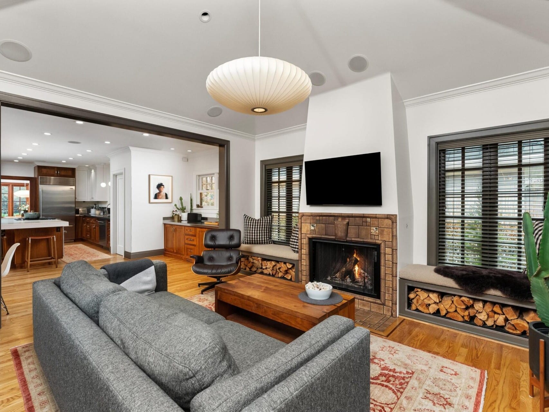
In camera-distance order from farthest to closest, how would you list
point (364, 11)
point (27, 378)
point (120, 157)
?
point (120, 157) > point (364, 11) > point (27, 378)

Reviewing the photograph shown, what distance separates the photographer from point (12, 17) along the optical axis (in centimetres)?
235

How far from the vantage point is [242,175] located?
5.17 metres

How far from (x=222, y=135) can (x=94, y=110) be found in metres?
1.91

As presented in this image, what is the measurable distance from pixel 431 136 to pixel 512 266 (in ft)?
5.46

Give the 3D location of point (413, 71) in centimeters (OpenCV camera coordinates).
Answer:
(151, -145, 308)

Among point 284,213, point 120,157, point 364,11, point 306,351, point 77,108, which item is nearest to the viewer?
point 306,351

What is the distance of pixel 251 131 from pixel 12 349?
4.15 metres

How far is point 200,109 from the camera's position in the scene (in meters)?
4.14

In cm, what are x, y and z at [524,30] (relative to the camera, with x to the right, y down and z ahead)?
(215, -151, 244)

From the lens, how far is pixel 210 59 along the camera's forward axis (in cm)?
319

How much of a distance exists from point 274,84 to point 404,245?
96.3 inches

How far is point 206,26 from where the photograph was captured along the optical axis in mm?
2748

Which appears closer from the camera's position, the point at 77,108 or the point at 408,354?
the point at 408,354

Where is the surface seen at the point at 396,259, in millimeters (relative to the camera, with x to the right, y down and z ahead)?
(1343, 587, 3127)

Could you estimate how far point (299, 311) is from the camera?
2215mm

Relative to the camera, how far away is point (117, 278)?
8.29 feet

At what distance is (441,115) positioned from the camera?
3367mm

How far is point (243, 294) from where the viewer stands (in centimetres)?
263

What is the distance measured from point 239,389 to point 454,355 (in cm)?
233

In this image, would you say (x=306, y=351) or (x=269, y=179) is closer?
(x=306, y=351)

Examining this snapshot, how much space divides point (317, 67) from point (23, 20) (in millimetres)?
2737

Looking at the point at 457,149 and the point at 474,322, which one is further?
the point at 457,149
